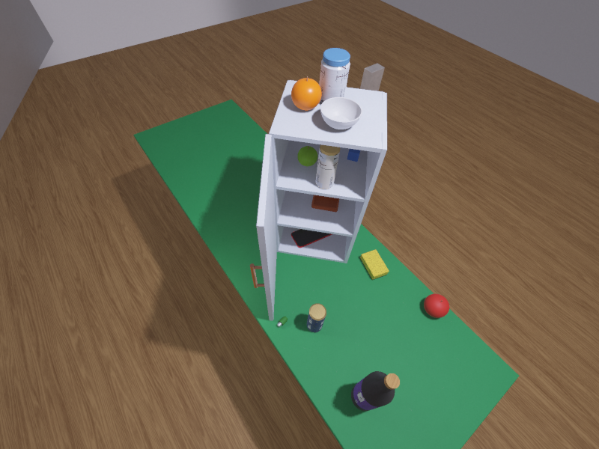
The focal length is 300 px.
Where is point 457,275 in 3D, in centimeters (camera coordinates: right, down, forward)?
(115.4, 37.0, 221.3)

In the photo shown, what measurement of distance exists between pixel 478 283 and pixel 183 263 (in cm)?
213.3

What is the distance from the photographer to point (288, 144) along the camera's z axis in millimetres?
974

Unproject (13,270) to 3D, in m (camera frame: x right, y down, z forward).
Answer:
(-1.985, 0.320, 2.101)

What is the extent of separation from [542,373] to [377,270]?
158.9 cm

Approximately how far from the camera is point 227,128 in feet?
5.245

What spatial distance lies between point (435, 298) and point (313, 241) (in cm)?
47.4

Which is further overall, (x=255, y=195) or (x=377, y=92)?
(x=255, y=195)

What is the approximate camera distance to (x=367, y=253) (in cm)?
115.1

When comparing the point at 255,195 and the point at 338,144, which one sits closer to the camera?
the point at 338,144

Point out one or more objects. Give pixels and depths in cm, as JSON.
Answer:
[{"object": "phone", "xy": [307, 237], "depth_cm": 119.7}, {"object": "tray", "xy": [325, 203], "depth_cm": 107.3}, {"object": "can", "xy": [326, 166], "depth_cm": 79.3}]

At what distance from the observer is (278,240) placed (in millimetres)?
1137

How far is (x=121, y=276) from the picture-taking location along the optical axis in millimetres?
2106

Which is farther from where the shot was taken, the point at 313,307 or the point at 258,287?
the point at 258,287

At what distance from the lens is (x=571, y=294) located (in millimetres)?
2158

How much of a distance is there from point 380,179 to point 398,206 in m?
0.319

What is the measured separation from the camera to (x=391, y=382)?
2.152ft

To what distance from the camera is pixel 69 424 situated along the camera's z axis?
160.9 cm
